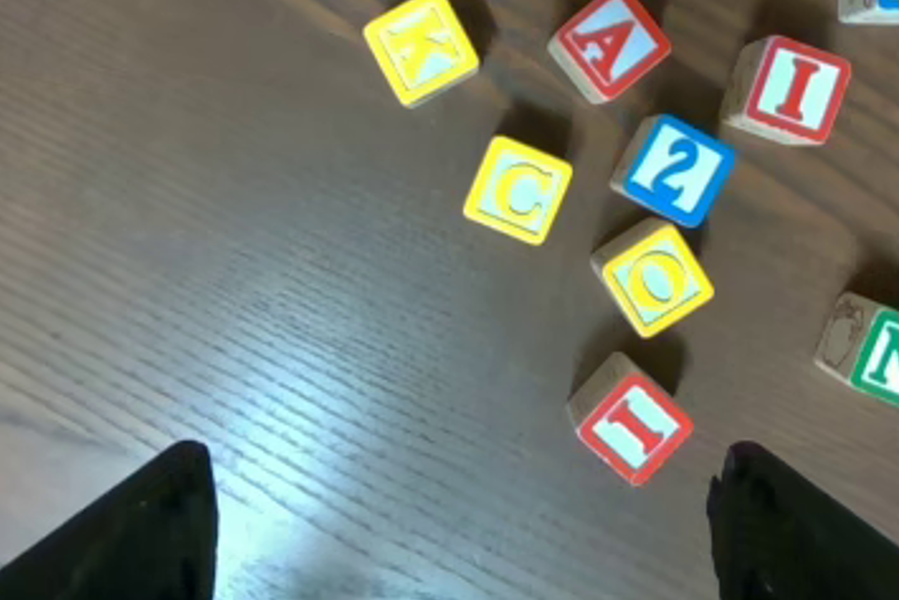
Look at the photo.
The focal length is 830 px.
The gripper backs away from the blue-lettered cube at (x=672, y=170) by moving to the left.
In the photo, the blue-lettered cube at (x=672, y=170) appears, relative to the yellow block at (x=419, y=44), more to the right.
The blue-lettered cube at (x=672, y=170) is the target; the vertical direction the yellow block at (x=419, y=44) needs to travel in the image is down.
